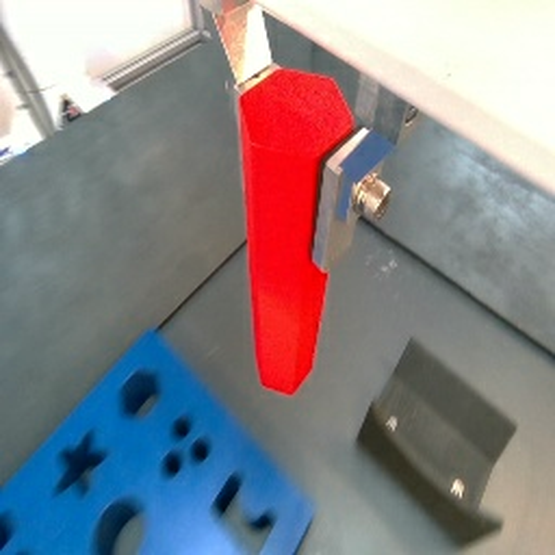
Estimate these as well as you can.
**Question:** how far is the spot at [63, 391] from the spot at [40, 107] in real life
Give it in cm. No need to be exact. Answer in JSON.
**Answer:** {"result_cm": 29}

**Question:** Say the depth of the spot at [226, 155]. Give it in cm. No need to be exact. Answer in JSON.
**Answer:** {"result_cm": 49}

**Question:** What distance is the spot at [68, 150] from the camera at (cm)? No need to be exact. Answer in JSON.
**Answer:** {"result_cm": 38}

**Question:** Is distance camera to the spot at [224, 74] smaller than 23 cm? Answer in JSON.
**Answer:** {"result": false}

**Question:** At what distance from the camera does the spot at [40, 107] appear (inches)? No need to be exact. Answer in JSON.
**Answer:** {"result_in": 18}

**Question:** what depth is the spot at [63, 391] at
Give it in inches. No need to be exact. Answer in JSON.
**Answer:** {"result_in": 15}

